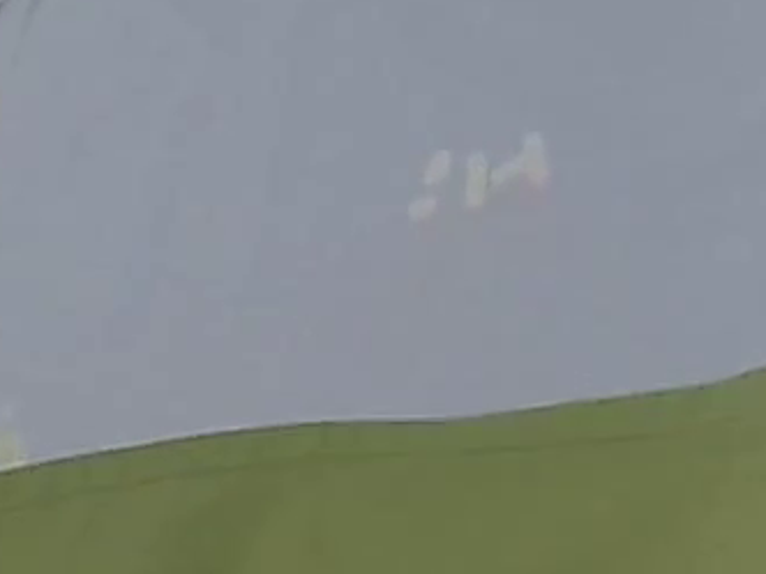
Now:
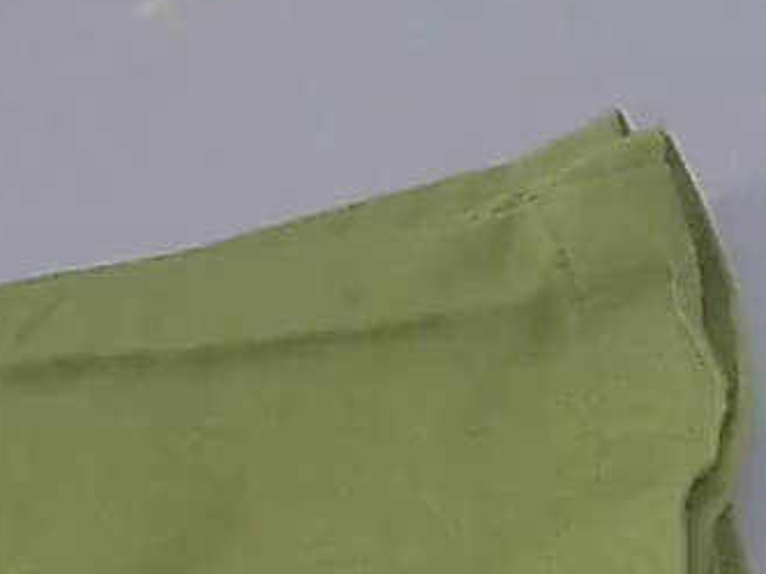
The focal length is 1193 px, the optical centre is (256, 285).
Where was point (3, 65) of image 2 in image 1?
[286, 234]
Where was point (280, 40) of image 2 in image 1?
[530, 256]
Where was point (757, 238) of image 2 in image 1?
out of view
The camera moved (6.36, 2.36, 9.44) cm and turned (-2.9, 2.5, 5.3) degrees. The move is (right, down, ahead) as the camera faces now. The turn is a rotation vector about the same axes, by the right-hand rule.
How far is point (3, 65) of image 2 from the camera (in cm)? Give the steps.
Match in image 1: (286, 234)
Lens distortion: small
With the camera's turn undone = (286, 234) rotated by (2.9, -2.5, -5.3) degrees = (226, 173)
Shift in x = 226 − 3 = 223 px
Pixels from centre = 226 − 256 = -30 px
Depth = (focal length × move right − pixels from centre × move ahead) / shift = (1193 × 6.36 − (-30) × 9.44) / 223 = (7587.48 − (-283.2)) / 223 = 7870.68 / 223 = 35.3 cm
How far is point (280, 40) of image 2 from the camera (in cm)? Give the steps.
Match in image 1: (530, 256)
Lens distortion: small
With the camera's turn undone = (530, 256) rotated by (2.9, -2.5, -5.3) degrees = (470, 173)
Shift in x = 470 − 280 = 190 px
Pixels from centre = 470 − 256 = 214 px
Depth = (focal length × move right − pixels from centre × move ahead) / shift = (1193 × 6.36 − 214 × 9.44) / 190 = (7587.48 − 2020.16) / 190 = 5567.32 / 190 = 29.3 cm
